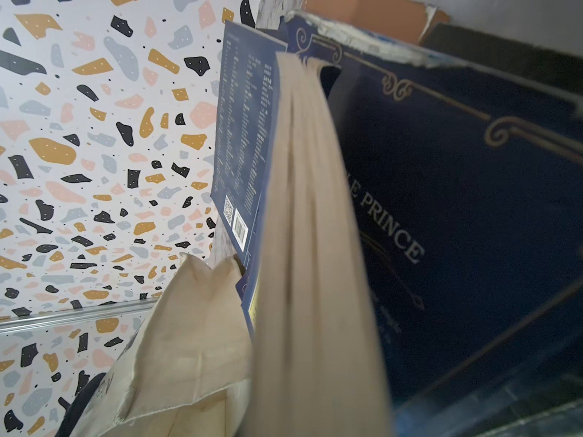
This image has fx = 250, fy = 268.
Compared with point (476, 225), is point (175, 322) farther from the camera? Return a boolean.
true
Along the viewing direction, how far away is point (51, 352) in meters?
0.743
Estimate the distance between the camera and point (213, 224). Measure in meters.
0.756
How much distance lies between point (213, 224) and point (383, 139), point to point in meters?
0.725
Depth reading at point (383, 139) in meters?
0.084
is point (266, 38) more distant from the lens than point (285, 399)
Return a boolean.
true
